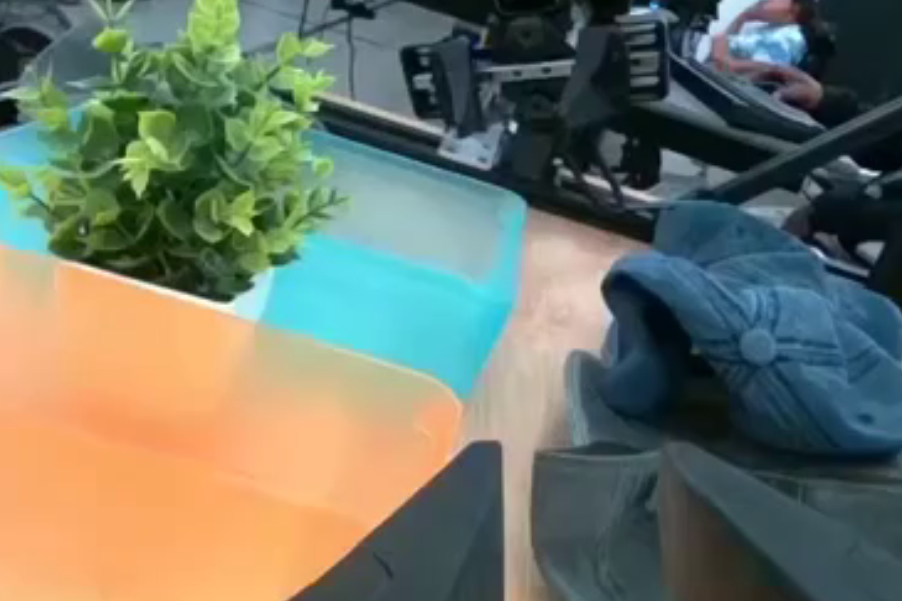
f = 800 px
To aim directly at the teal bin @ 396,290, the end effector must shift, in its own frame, down.
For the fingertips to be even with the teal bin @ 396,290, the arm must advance 240mm.
